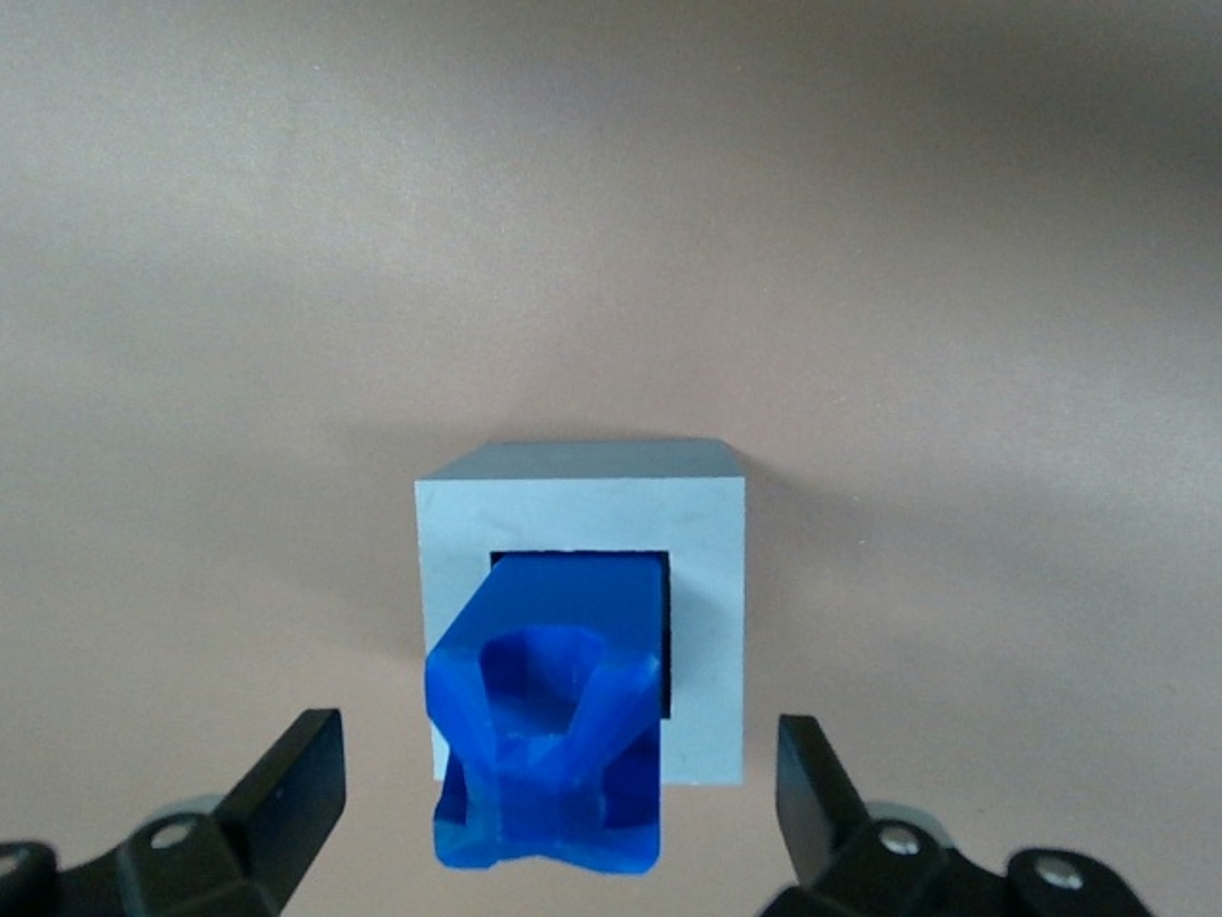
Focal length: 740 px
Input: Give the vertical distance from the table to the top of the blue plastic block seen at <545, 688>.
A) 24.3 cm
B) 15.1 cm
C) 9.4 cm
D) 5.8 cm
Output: B
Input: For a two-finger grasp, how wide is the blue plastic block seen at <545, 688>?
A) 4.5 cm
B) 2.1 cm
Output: A
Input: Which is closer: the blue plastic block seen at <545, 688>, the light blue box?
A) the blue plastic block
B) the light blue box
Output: A
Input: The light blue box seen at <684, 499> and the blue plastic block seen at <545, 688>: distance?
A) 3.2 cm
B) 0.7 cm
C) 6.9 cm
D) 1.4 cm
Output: C
